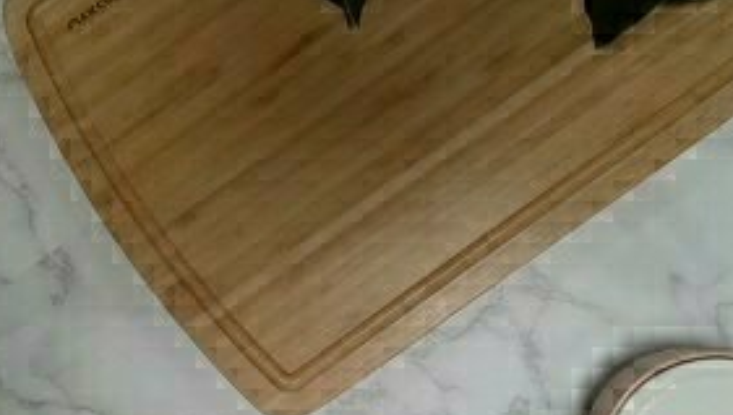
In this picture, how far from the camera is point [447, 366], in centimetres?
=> around 44.7 centimetres
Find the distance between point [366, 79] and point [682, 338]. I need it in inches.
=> around 8.6 inches
